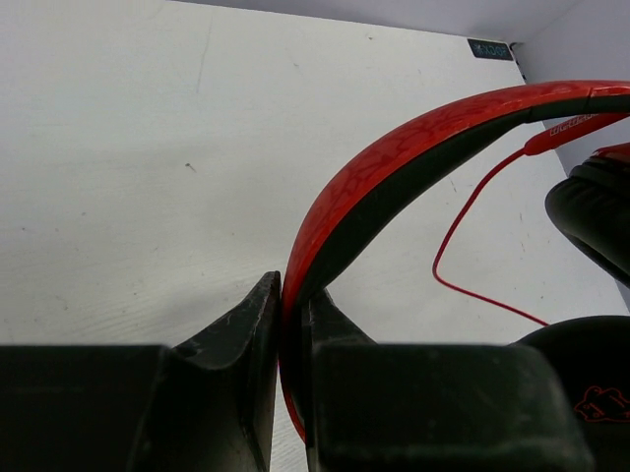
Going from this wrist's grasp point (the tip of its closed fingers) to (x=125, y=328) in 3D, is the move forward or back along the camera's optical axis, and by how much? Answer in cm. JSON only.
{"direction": "forward", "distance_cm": 11.9}

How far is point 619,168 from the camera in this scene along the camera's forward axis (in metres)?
0.119

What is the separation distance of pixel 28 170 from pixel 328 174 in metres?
0.249

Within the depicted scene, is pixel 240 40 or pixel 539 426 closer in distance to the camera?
pixel 539 426

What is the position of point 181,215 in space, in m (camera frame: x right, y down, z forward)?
(-0.101, -0.019, 0.309)

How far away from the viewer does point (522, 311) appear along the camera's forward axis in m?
0.468

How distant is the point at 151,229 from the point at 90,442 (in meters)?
0.286

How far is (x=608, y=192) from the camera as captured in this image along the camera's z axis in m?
0.119

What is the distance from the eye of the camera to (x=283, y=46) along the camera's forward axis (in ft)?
1.341

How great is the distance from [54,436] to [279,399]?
87 millimetres

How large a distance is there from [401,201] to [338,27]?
42.9 centimetres

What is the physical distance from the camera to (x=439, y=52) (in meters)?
0.542

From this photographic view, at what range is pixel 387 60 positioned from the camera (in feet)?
1.582

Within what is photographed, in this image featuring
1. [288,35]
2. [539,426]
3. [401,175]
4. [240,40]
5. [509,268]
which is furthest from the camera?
[509,268]

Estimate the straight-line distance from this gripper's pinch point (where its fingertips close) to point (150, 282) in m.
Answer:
0.175

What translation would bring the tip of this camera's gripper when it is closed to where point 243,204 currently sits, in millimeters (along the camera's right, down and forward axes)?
(-50, -48, 188)

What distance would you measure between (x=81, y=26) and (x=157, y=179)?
143 mm

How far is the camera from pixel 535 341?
17.3 cm

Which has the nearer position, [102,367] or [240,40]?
[102,367]

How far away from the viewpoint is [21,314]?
0.799ft

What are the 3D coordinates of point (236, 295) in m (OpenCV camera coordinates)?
(-0.057, 0.045, 0.312)

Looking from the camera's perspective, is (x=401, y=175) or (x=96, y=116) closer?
(x=401, y=175)

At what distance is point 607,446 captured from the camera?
0.437 ft

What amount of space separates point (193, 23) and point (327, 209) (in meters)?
0.343

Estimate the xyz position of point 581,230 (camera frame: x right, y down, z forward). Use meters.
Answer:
(0.090, -0.003, 0.125)

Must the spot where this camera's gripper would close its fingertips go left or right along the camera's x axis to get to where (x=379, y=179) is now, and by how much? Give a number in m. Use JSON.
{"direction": "right", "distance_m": 0.024}

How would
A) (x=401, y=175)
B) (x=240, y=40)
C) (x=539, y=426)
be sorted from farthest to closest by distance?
1. (x=240, y=40)
2. (x=401, y=175)
3. (x=539, y=426)
